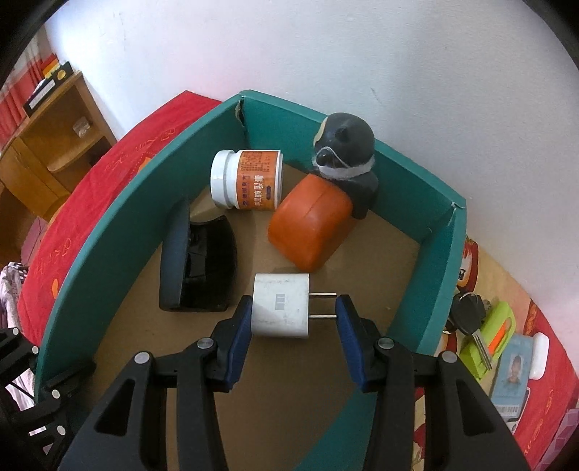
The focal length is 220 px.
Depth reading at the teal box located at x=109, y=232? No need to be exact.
It's about 102 millimeters away.
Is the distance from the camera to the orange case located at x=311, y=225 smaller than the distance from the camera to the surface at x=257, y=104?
yes
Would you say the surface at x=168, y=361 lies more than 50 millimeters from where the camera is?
yes
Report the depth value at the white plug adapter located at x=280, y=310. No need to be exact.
It's roughly 115 millimeters from the lens.
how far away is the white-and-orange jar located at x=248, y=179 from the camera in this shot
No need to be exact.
I'd say 130 millimeters.
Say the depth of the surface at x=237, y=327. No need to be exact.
Its depth is about 88 millimeters.
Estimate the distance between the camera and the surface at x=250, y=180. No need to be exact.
Depth: 130 millimeters.
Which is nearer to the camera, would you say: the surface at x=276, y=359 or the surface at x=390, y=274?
The surface at x=276, y=359, by the look of it.
